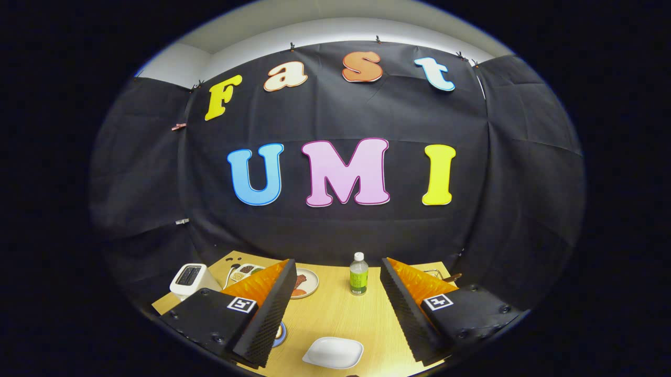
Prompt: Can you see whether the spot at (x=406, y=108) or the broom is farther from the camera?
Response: not in this picture

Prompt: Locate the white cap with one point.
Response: (x=359, y=256)

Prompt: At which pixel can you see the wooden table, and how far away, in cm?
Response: (x=335, y=314), 43.3cm

